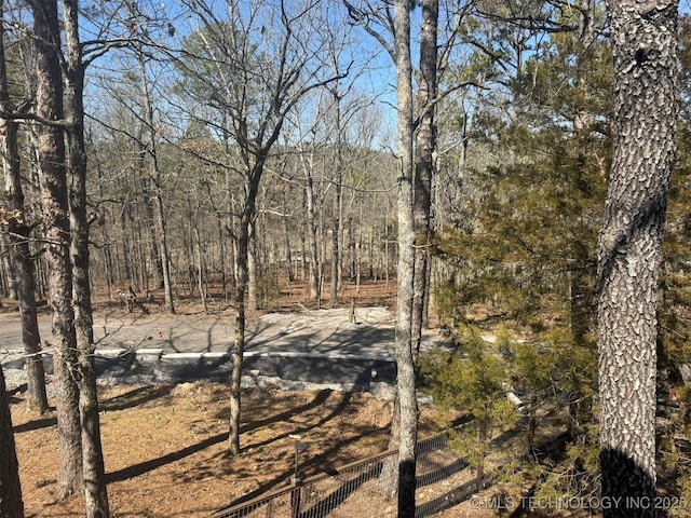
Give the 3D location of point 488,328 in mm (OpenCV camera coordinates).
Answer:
(1709, 832, 5020)

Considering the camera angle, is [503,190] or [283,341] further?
[283,341]

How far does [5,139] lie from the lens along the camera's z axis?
25.6 ft

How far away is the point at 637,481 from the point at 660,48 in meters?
3.08

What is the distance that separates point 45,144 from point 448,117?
12.9 m

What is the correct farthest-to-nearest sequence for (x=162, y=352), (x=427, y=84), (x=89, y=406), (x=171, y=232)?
(x=171, y=232)
(x=162, y=352)
(x=427, y=84)
(x=89, y=406)

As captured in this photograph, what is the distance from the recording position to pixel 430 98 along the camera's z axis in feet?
20.2

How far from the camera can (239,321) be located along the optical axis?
276 inches

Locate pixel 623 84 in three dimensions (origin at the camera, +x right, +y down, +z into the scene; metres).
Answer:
(1.98, -1.24, 2.99)

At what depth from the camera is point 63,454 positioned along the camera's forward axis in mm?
5785

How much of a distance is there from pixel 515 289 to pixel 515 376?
95 cm

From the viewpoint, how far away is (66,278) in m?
5.39

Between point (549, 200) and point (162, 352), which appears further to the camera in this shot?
point (162, 352)

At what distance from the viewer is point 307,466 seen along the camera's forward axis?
6.91 meters

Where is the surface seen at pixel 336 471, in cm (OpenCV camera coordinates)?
(-10, 242, 480)

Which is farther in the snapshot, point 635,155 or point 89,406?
point 89,406

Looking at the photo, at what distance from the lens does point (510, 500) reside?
19.4ft

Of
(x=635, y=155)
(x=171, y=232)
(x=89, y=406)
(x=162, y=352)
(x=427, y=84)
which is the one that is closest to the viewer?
(x=635, y=155)

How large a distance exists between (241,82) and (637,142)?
19.6 ft

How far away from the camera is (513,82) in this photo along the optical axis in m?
4.91

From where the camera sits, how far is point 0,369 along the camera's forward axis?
3.40 m

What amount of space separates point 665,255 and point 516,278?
1393mm

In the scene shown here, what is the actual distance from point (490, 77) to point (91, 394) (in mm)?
11783
